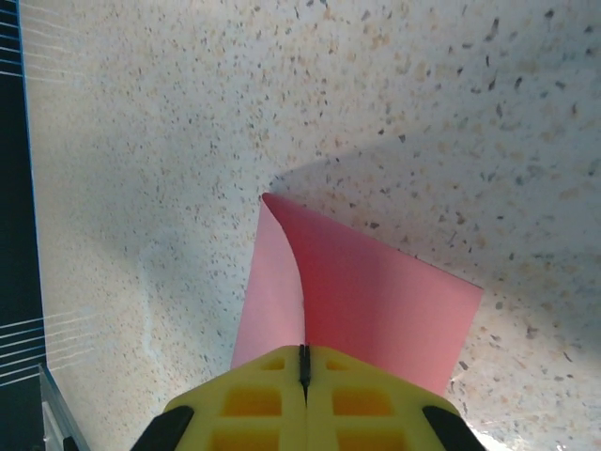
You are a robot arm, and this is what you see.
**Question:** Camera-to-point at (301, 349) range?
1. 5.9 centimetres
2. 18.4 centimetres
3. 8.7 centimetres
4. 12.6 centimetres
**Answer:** 3. 8.7 centimetres

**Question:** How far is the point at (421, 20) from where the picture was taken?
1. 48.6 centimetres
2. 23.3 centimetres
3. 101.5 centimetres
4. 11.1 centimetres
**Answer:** 4. 11.1 centimetres

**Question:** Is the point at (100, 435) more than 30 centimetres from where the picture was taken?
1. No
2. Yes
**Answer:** 2. Yes

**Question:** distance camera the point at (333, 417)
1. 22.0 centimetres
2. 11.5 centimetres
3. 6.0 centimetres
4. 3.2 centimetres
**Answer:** 3. 6.0 centimetres

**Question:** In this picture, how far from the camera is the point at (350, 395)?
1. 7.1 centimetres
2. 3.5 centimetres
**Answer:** 1. 7.1 centimetres

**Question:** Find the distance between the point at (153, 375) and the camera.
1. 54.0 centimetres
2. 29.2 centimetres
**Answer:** 2. 29.2 centimetres

